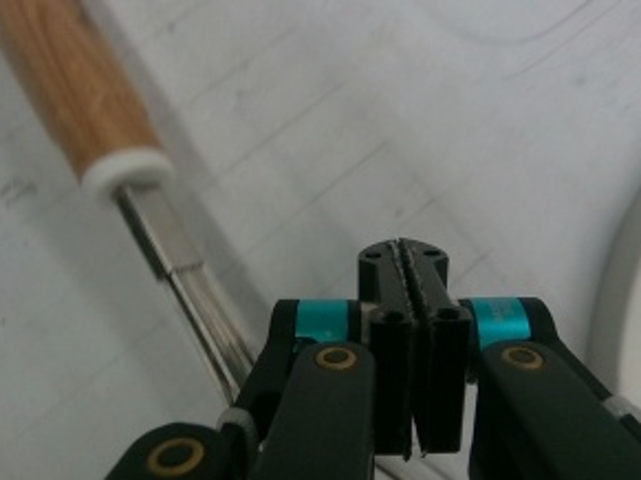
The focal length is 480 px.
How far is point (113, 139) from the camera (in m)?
0.113
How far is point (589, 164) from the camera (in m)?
0.132
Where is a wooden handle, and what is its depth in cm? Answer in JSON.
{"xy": [87, 104], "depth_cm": 11.3}
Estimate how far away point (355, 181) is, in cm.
12.5
